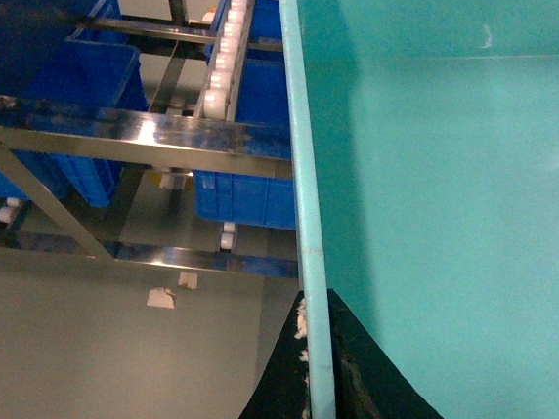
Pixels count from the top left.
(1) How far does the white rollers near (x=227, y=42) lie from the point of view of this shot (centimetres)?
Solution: 47.1
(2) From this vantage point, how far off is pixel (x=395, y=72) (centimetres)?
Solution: 20.7
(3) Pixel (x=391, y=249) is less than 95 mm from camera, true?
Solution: No.
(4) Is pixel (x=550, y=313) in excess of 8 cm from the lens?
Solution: Yes.
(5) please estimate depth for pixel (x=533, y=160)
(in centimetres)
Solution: 19.1
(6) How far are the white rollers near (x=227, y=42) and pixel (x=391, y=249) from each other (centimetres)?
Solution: 38.3
